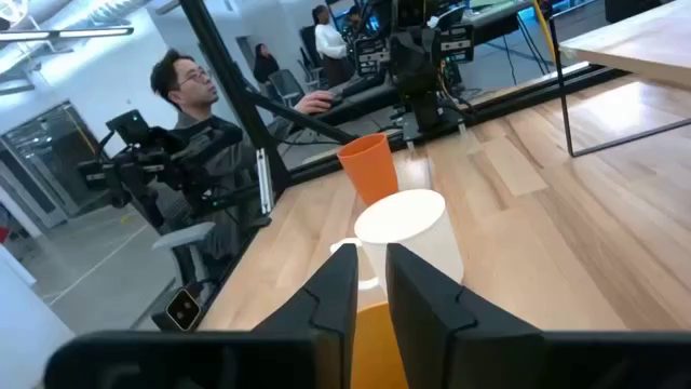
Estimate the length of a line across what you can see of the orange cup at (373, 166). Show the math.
Real size ≈ 6.9 cm
Edges: (350, 178), (391, 158)
Apparent size = √((391 − 350)² + (178 − 158)²) = 46 px
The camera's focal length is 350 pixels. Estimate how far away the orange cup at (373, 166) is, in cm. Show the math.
Distance = focal length × real size ÷ apparent size = 350 × 6.9 ÷ 46 = 52.5 cm
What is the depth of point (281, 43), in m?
4.655
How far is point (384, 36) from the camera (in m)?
0.581
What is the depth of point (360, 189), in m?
0.540
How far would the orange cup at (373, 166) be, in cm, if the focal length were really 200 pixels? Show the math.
Distance = focal length × real size ÷ apparent size = 200 × 6.9 ÷ 46 = 30.0 cm
